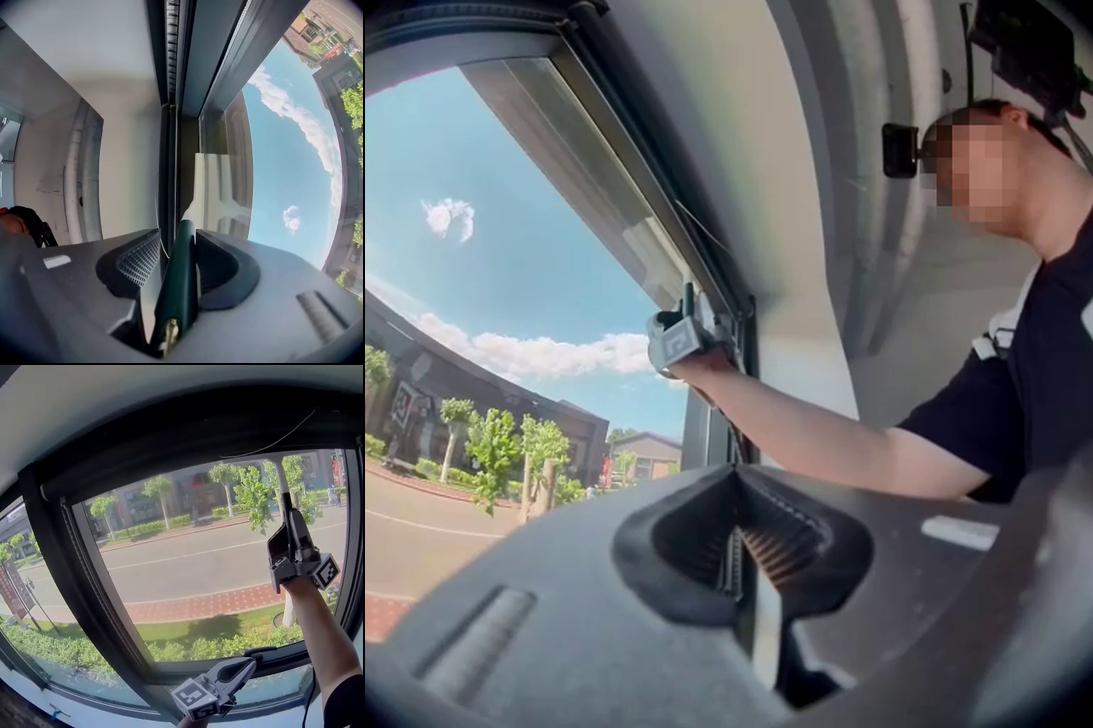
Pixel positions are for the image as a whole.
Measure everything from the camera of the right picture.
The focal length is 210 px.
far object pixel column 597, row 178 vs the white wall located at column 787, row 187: The white wall located at column 787, row 187
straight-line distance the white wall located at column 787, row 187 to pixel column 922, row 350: 64.1 in
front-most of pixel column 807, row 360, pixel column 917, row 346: Pixel column 807, row 360
